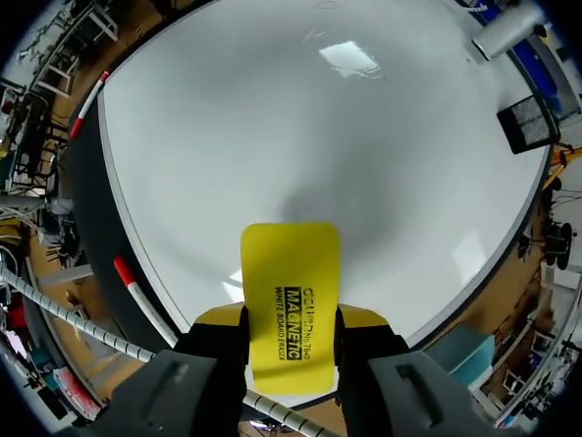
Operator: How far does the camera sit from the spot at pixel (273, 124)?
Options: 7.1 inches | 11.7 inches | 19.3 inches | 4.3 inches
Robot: 7.1 inches
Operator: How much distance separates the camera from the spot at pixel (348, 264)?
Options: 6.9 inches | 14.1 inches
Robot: 6.9 inches
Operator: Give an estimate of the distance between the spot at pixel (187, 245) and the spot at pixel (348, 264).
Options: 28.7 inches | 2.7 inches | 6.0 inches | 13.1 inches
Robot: 6.0 inches
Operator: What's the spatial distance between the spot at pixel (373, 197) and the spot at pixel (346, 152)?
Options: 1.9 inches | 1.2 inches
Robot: 1.9 inches
